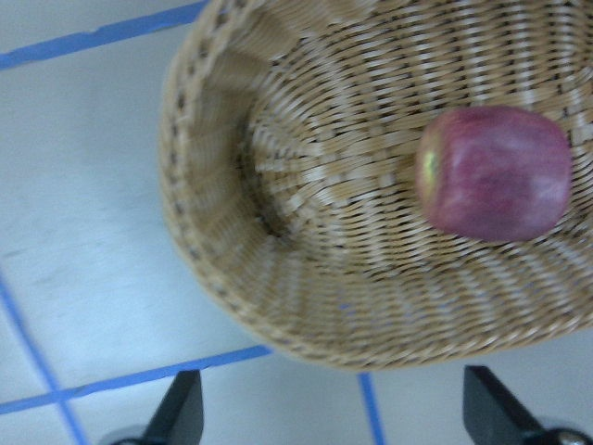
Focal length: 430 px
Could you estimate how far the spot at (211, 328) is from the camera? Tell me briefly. From where the picture was taken, the spot at (211, 328) is about 31.6 cm away.
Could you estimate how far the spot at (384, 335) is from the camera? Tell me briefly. From where the picture was taken, the spot at (384, 335) is about 26.6 cm away.
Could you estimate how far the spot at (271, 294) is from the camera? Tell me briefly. From where the picture was taken, the spot at (271, 294) is about 26.3 cm away.
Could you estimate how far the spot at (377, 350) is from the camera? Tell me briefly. From where the picture was taken, the spot at (377, 350) is about 25.9 cm away.
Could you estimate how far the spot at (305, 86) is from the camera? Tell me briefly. From where the picture was taken, the spot at (305, 86) is about 26.2 cm away.
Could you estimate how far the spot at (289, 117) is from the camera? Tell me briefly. From where the picture was taken, the spot at (289, 117) is about 26.9 cm away.
